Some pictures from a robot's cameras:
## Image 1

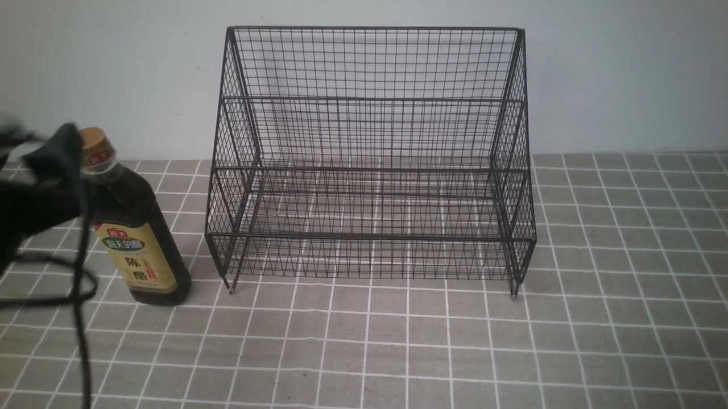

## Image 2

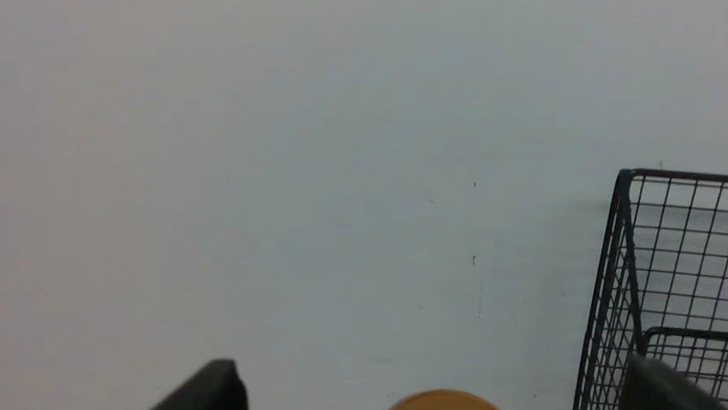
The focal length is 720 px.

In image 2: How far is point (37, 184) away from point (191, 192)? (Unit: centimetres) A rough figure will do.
~9 centimeters
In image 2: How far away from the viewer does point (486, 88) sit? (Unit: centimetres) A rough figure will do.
~40 centimeters
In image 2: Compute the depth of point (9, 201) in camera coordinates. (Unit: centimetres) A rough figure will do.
~45 centimeters
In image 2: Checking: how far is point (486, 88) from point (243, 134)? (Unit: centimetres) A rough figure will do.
~14 centimeters
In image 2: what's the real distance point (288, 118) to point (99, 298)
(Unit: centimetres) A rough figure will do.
~17 centimeters
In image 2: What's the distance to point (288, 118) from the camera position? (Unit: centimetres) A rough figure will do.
~41 centimeters
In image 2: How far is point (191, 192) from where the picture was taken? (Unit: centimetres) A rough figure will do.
~43 centimeters
